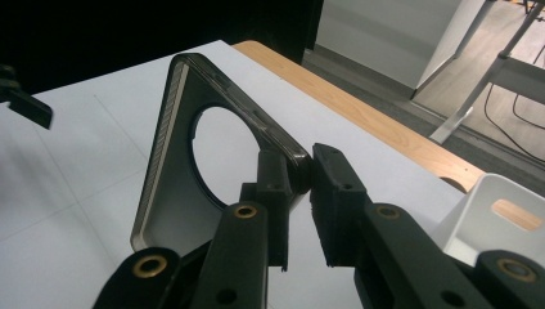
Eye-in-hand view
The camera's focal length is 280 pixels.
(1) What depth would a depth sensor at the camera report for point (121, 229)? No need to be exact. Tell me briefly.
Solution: Looks like 31 cm.
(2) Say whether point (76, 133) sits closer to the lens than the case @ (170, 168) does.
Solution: No.
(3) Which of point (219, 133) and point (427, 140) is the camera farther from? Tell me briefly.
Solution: My answer is point (427, 140).
